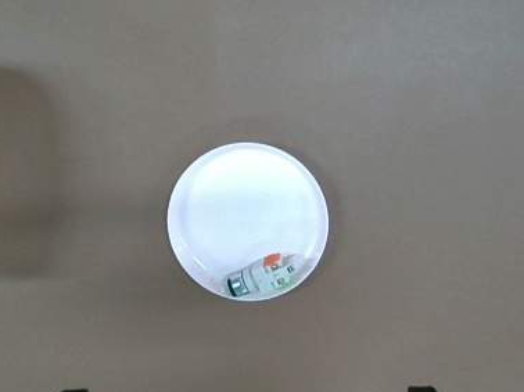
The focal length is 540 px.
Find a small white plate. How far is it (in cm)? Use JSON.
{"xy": [246, 202], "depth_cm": 62.0}
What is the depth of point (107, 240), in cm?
64.3
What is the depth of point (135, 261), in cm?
64.5
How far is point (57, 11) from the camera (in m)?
0.602
